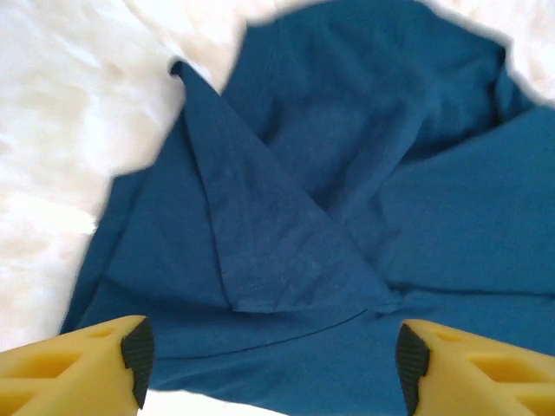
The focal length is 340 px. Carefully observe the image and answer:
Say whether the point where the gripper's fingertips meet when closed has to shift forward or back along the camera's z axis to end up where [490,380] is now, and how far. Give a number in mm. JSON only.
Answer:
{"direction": "back", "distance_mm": 32}

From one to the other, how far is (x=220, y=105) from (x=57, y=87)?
9.4 centimetres

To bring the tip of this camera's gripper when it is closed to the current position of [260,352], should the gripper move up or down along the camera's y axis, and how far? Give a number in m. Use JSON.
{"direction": "down", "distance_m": 0.059}

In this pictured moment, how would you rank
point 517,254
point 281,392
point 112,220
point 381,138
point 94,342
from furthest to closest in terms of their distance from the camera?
1. point 517,254
2. point 381,138
3. point 281,392
4. point 112,220
5. point 94,342

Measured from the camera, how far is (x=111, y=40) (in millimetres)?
207

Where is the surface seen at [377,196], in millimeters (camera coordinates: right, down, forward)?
(80, -11, 256)

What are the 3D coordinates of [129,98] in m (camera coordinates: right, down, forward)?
(-0.088, -0.070, 0.209)

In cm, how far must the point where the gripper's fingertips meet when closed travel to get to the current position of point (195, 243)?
12.8

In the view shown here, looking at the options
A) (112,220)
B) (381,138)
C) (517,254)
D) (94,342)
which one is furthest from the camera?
(517,254)

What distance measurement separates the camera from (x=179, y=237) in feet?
0.68

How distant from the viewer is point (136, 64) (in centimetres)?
21.2

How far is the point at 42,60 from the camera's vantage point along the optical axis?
7.62 inches

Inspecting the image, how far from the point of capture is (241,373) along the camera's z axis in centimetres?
21.6

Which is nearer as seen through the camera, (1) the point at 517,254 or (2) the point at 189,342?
(2) the point at 189,342

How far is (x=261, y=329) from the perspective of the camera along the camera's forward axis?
221mm

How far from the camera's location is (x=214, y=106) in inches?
8.27

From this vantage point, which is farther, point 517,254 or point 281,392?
point 517,254

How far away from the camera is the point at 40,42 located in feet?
0.64

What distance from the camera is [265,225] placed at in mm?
222

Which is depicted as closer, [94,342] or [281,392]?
[94,342]

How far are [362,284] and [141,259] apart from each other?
152 mm

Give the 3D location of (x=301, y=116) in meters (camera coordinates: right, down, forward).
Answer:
(0.021, -0.067, 0.241)

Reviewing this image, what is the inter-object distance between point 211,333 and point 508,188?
0.29m

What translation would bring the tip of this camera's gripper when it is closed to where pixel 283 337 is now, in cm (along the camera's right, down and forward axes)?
(0.7, 5.2, 13.7)

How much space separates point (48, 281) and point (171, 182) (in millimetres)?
88

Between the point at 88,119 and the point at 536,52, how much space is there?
0.43m

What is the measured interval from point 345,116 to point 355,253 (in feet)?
0.32
